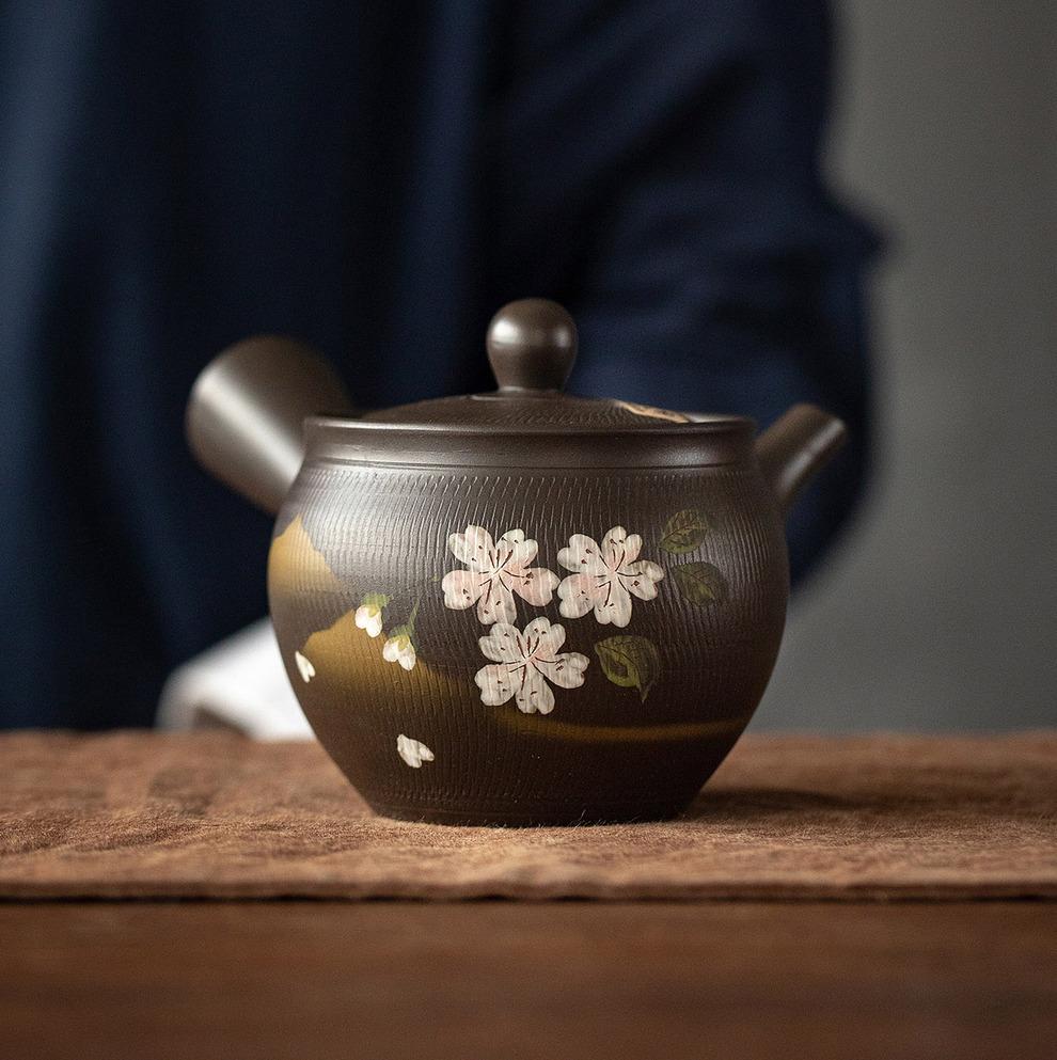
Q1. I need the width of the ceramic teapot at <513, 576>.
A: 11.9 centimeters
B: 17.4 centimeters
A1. A: 11.9 centimeters

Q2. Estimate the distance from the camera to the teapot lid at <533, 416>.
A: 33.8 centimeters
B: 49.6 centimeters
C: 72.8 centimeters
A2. B: 49.6 centimeters

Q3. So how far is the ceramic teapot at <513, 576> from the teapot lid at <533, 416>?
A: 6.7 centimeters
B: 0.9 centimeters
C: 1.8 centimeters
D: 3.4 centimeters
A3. D: 3.4 centimeters

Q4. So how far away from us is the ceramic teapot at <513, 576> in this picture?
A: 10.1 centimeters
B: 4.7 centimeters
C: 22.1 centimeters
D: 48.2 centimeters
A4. D: 48.2 centimeters

